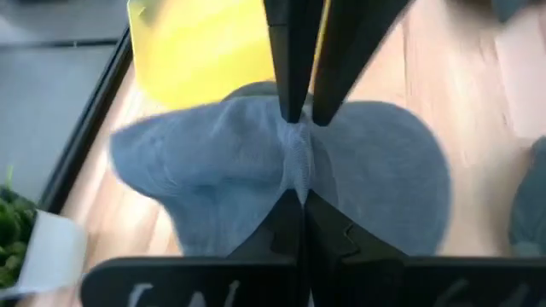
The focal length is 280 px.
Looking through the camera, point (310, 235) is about 8.3 centimetres away.
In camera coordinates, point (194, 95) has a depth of 33.2 centimetres.
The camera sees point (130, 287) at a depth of 3.5 centimetres.
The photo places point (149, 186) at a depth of 15.0 centimetres.
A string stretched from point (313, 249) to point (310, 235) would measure 0.4 centimetres.
